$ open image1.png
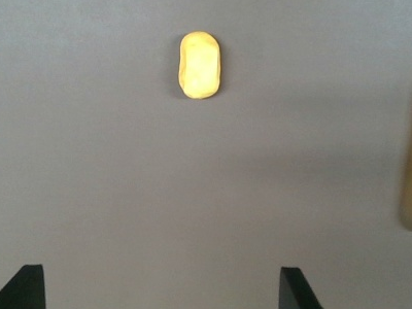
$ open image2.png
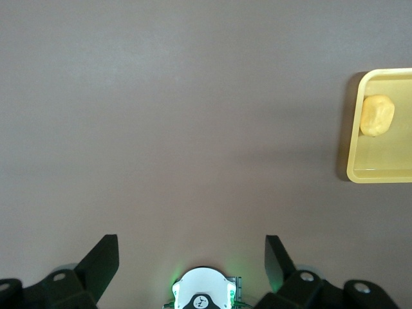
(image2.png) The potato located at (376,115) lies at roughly 538 mm from the camera.
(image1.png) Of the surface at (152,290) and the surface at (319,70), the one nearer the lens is the surface at (319,70).
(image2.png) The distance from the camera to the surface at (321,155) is 601 mm.
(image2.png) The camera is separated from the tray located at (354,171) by 605 mm.
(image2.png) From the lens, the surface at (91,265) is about 117 mm away.
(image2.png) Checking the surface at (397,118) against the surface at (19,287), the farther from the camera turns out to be the surface at (397,118).
